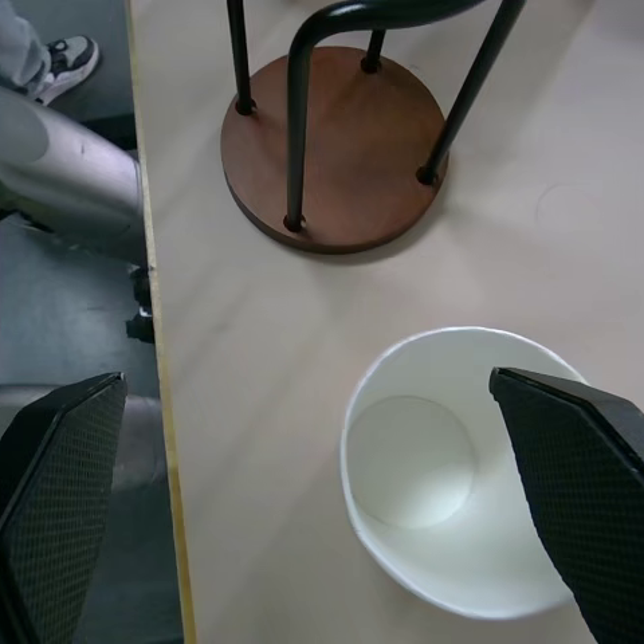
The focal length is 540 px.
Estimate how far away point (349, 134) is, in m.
0.252
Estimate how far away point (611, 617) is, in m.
0.071
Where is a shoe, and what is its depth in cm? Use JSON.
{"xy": [75, 57], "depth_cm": 122.4}
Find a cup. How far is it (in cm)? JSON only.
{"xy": [434, 490], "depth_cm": 21.9}
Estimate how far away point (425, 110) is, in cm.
25.4
